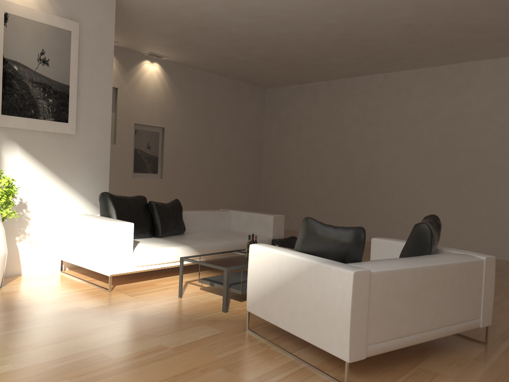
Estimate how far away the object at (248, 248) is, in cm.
478.8
